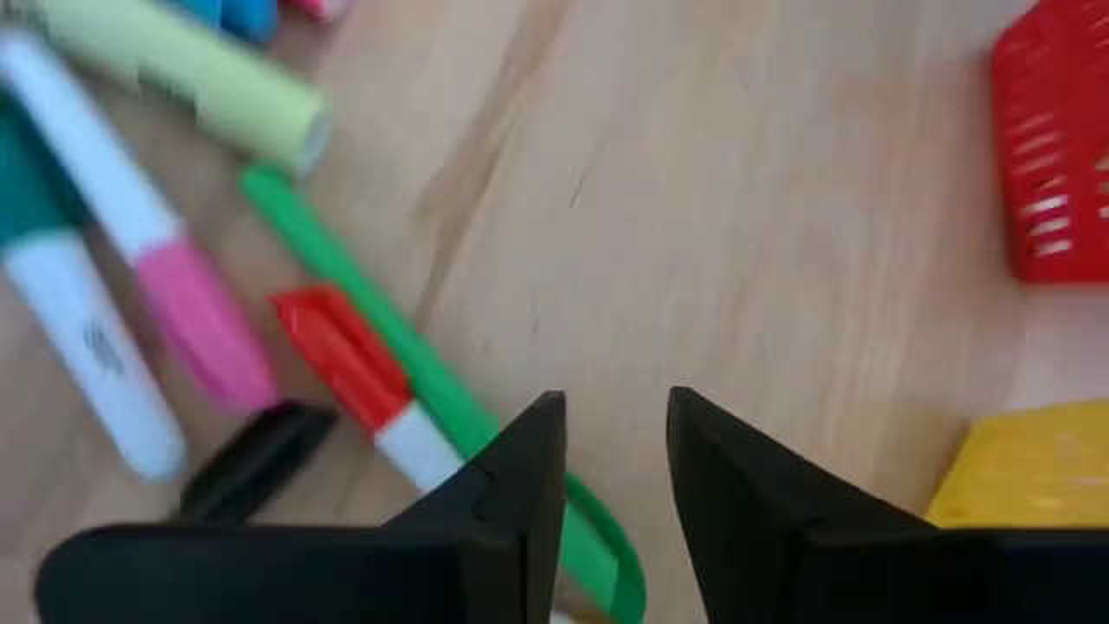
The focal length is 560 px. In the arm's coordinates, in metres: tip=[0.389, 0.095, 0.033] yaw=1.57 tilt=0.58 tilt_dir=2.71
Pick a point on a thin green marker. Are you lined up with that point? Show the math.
Thin green marker: pixel (371, 295)
Going straight down, the gripper lands at: (563, 407)
Gap right in the picture ≈ -0.047 m
Gap up in the picture ≈ 0.024 m
Picture right, in the arm's axes = (cos(yaw), sin(yaw)) = (cos(1.57), sin(1.57)) = (0.001, 1.000)
Picture up, in the arm's axes = (-sin(yaw), cos(yaw)) = (-1.000, 0.001)
Move = gap right * picture right + gap up * picture up = -0.047 * (0.001, 1.000) + 0.024 * (-1.000, 0.001) = (-0.024, -0.047) m
Target = tip + move = (0.389, 0.095) + (-0.024, -0.047) = (0.365, 0.048) m
Distance to move = sqrt((-0.024)^2 + (-0.047)^2) = 0.053 m
Lined up (within 0.02 m)? 0.053 >= 0.02, so no
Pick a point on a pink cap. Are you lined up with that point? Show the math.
Pink cap: pixel (201, 330)
Going straight down, the gripper lands at: (563, 407)
Gap right in the picture ≈ -0.079 m
Gap up in the picture ≈ 0.015 m
Picture right, in the arm's axes = (cos(yaw), sin(yaw)) = (cos(1.57), sin(1.57)) = (0.001, 1.000)
Picture up, in the arm's axes = (-sin(yaw), cos(yaw)) = (-1.000, 0.001)
Move = gap right * picture right + gap up * picture up = -0.079 * (0.001, 1.000) + 0.015 * (-1.000, 0.001) = (-0.015, -0.079) m
Target = tip + move = (0.389, 0.095) + (-0.015, -0.079) = (0.374, 0.016) m
Distance to move = sqrt((-0.015)^2 + (-0.079)^2) = 0.080 m
Lined up (within 0.02 m)? 0.080 >= 0.02, so no
